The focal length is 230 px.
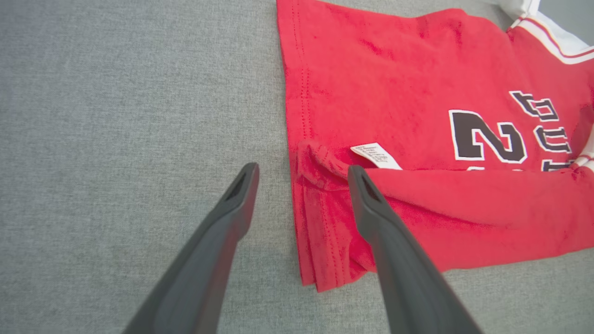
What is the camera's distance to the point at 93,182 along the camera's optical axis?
0.136m

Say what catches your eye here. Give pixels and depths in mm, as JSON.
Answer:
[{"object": "garment", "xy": [417, 93], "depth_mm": 185}]

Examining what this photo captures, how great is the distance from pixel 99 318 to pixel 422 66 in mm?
288

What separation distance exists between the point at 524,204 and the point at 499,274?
0.061 metres

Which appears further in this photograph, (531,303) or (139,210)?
(531,303)

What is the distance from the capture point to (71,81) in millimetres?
145

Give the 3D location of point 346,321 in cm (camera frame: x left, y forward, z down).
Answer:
(-3.4, 14.9, 10.8)

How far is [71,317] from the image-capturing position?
121 mm

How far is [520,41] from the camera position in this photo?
22.6 cm

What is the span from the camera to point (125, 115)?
0.480 feet

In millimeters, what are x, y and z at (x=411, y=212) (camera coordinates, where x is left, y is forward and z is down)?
(-84, 164, 38)

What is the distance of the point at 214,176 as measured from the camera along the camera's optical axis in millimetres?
149

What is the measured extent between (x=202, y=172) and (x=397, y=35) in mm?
194

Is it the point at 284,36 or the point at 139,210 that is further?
the point at 284,36

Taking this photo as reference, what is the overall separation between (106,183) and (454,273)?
0.252 m

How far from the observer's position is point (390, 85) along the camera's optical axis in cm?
18.4

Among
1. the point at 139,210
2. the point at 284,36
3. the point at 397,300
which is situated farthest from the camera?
the point at 284,36

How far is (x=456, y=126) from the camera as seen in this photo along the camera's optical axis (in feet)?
0.611
